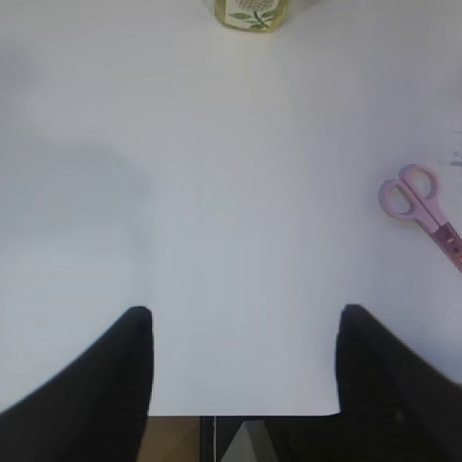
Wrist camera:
Prompt: Sliding a ruler held flat across the picture from its bottom edge upward, which of the pink scissors or the bottle located at [254, 14] does the ruler reach first?
Options: the pink scissors | the bottle
Response: the pink scissors

Prompt: After rotating the photo 90 degrees clockwise, is the pink scissors lower or higher than the bottle located at [254, 14]?
Options: higher | lower
Response: lower

Prompt: If the pink scissors were in the middle of the frame, which direction, left or right, would the camera turn to put the bottle located at [254, 14] there instead?
Options: right | left
Response: left

